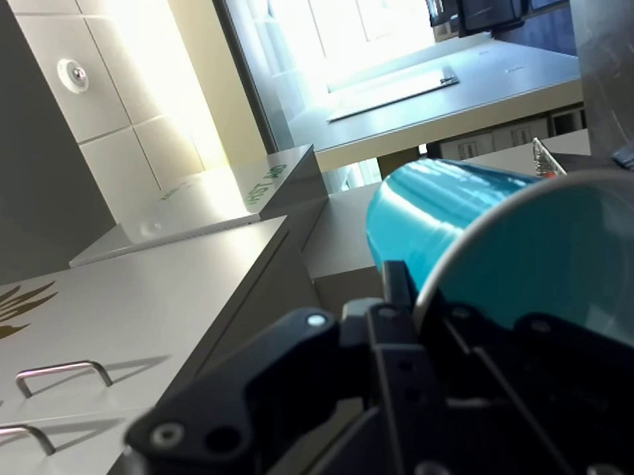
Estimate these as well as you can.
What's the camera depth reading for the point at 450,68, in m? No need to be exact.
4.2 m
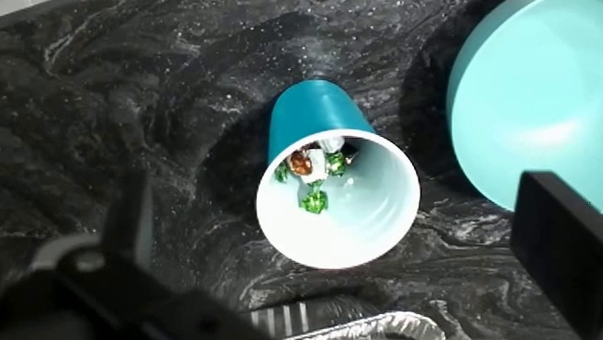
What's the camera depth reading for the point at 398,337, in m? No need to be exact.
0.6 m
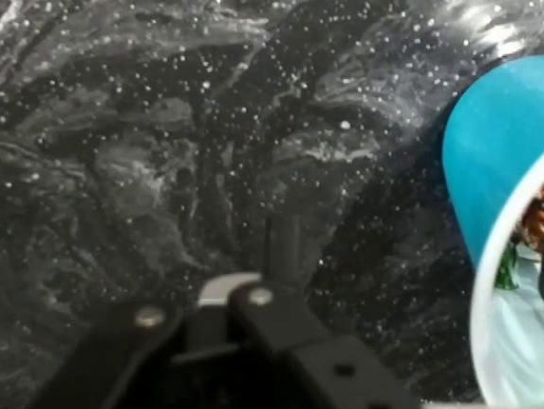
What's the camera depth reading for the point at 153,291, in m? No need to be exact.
0.3 m
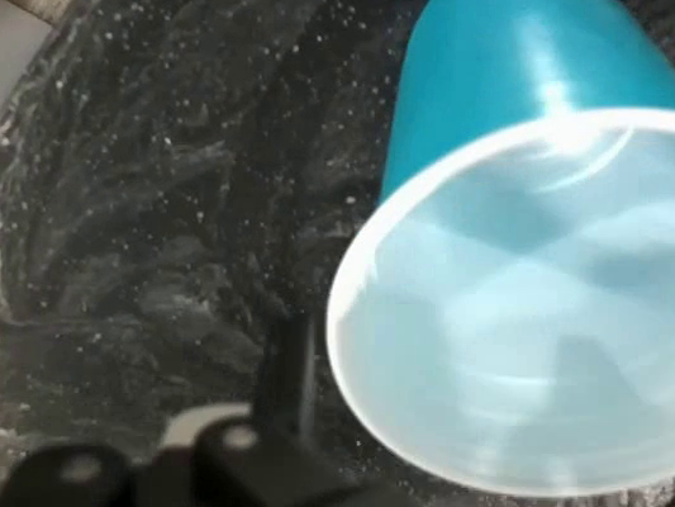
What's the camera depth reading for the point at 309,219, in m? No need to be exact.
0.3 m
